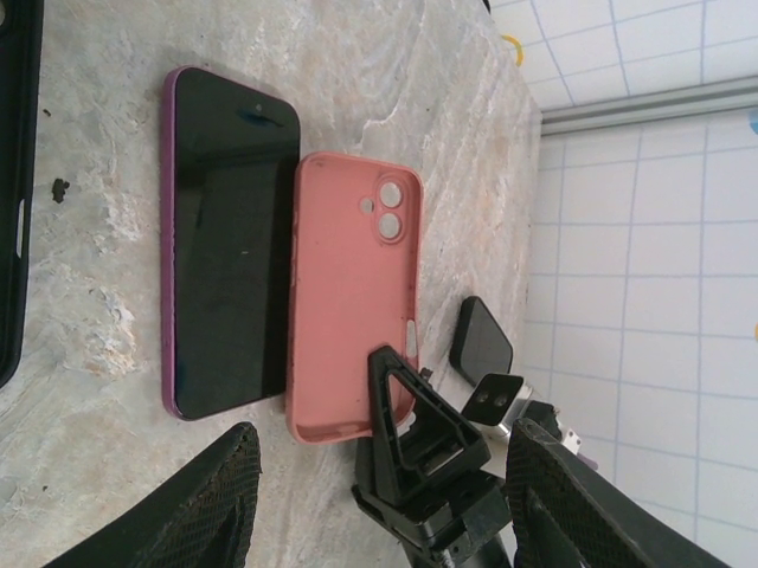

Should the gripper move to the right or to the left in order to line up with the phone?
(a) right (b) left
b
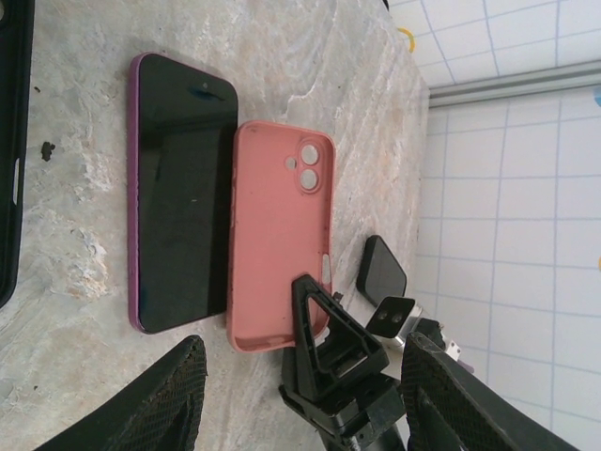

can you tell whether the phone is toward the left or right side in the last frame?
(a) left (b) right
a
